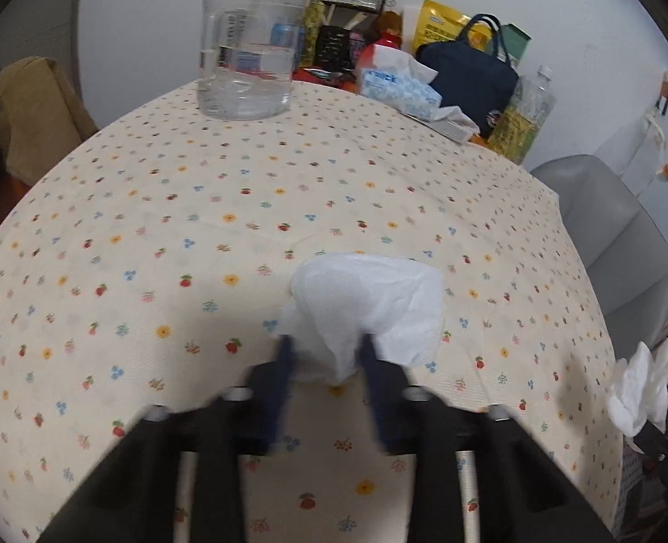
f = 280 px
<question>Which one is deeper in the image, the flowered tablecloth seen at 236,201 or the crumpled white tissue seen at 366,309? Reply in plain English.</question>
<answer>The flowered tablecloth, I'd say.</answer>
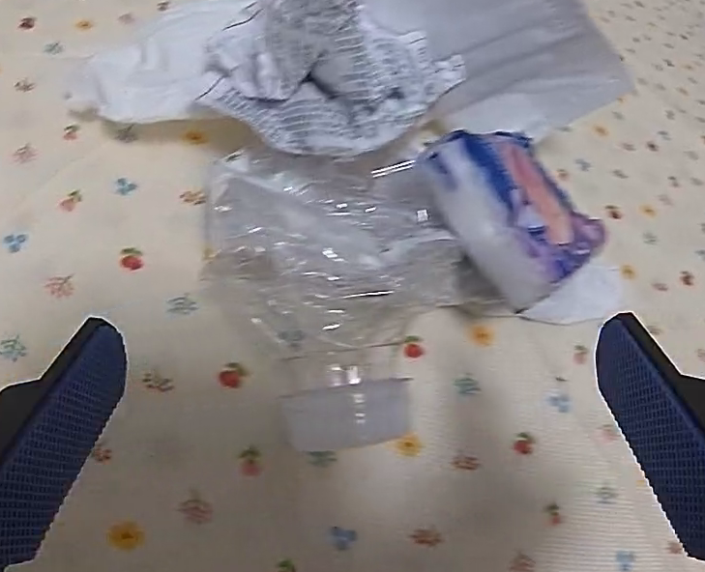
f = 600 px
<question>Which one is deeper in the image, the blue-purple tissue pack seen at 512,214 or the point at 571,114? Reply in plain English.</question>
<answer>The point at 571,114, I'd say.</answer>
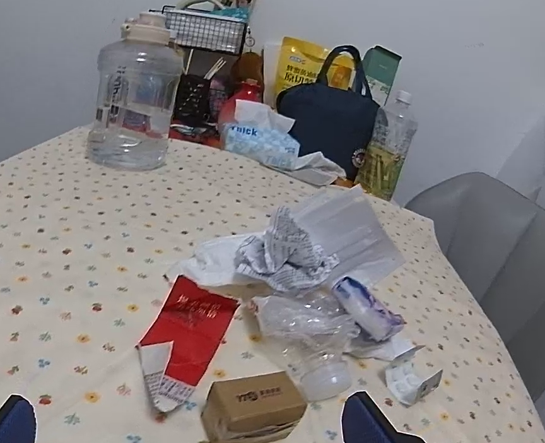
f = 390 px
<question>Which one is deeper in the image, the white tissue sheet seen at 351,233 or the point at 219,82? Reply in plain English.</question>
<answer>The point at 219,82, I'd say.</answer>
